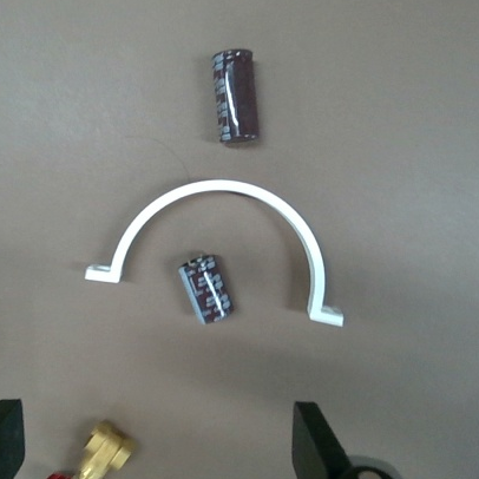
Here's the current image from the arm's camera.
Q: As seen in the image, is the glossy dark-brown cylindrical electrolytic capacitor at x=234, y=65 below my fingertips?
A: no
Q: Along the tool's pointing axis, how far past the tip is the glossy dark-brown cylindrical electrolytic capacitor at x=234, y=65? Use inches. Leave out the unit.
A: 7
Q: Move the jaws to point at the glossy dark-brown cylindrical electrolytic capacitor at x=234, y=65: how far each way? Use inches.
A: right: 2 and up: 7
